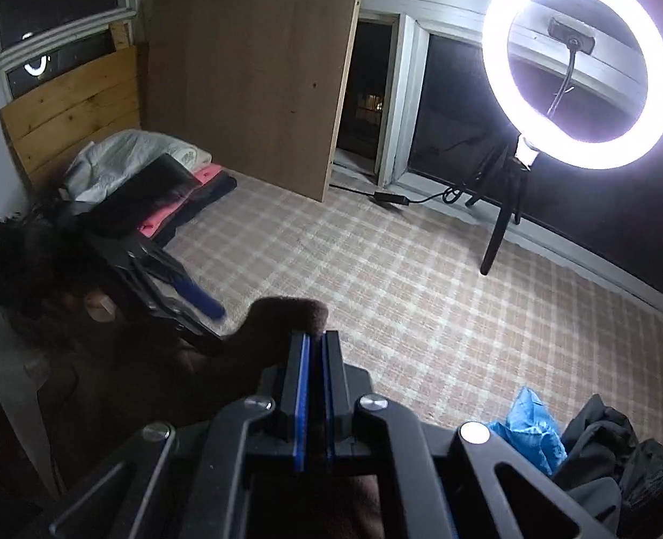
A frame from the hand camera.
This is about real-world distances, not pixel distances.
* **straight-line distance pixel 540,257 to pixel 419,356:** 33 centimeters.
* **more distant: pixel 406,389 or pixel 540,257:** Pixel 540,257.
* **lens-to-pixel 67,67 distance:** 53 centimeters.
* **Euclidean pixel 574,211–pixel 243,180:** 65 centimeters.
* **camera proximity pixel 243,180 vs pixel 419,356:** Pixel 419,356.
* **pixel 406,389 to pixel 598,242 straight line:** 51 centimeters.
